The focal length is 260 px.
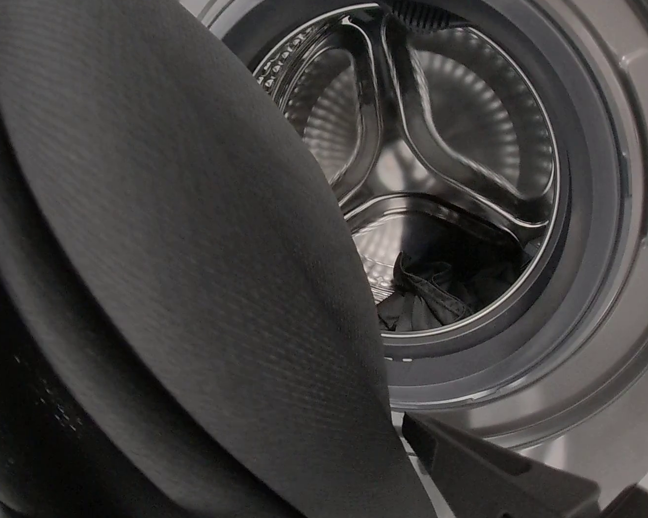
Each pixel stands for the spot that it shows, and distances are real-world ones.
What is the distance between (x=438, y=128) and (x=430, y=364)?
31.5 centimetres

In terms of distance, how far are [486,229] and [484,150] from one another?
11.9 centimetres

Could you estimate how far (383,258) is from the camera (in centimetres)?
48.1

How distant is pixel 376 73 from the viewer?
34.4 centimetres

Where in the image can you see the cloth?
(130,304)

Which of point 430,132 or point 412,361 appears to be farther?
point 430,132

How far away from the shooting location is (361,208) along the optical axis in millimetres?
446

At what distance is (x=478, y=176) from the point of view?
0.35m

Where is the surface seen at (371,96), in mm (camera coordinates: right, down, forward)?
(78, -246, 359)

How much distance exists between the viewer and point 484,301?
30.5 cm

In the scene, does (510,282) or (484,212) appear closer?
(510,282)

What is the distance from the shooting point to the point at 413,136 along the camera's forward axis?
35.2 centimetres

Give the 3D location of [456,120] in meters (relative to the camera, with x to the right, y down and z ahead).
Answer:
(0.195, -0.199, 0.334)

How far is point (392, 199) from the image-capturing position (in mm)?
416

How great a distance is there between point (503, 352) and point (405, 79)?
36.7 cm

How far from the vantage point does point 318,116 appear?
422 millimetres

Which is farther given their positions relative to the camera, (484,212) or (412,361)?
(484,212)

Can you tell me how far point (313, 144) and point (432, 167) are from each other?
208mm
